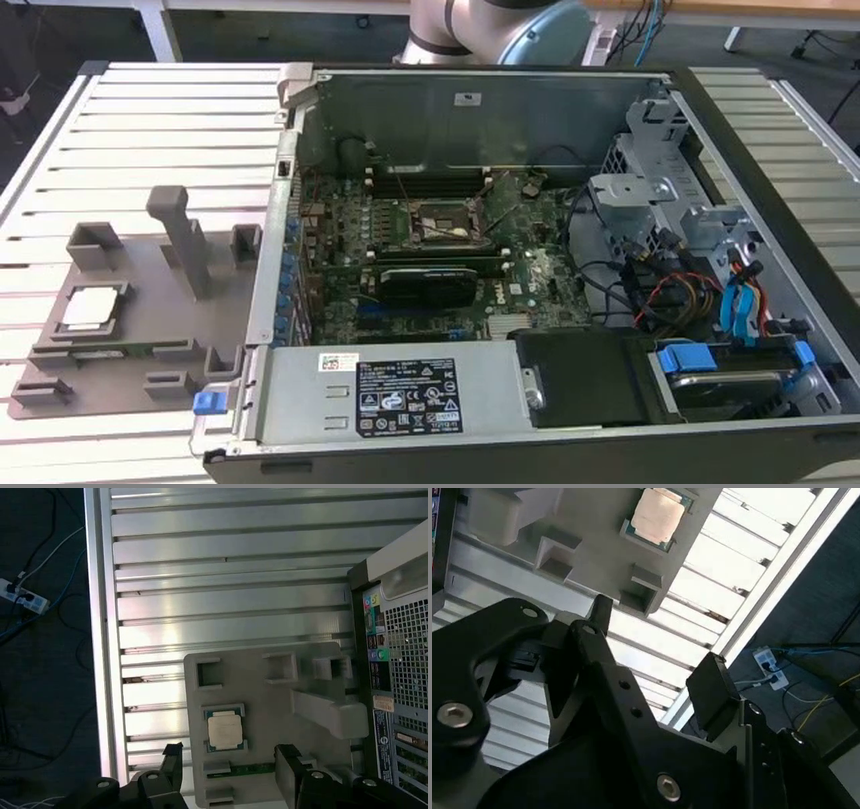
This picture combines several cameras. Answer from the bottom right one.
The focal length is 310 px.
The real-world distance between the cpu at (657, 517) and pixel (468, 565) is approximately 22.2 cm.
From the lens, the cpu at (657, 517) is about 29.7 cm away.
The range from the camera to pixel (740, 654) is 136.5 cm.
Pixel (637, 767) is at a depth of 6.3 cm.
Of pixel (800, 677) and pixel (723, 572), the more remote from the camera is pixel (800, 677).
